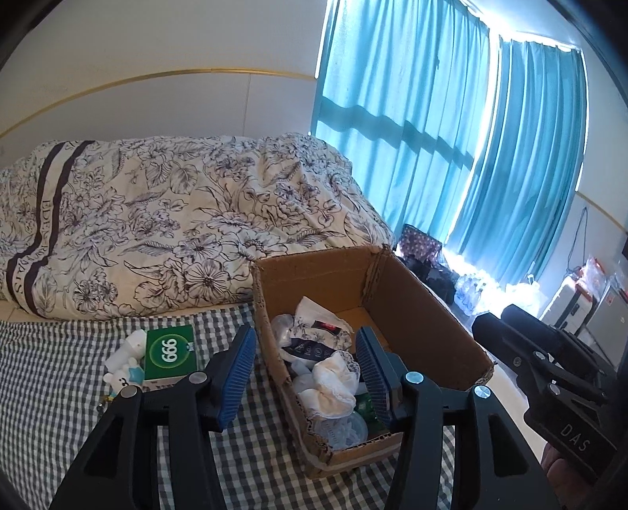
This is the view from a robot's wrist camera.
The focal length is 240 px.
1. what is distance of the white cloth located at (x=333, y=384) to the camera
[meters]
0.208
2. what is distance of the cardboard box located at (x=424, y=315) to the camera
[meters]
0.325
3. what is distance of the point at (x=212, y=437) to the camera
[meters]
0.235
